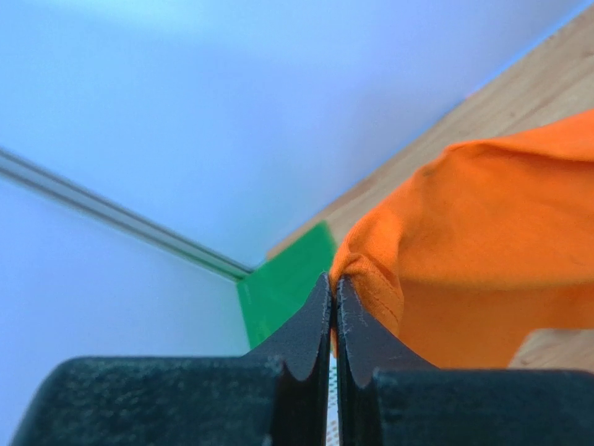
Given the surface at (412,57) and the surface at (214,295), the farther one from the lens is the surface at (214,295).
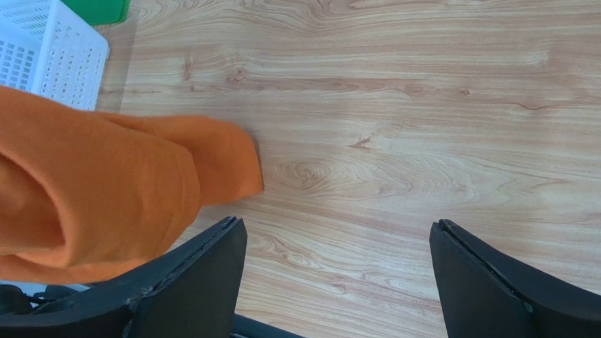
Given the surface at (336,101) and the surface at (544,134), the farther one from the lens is the surface at (336,101).
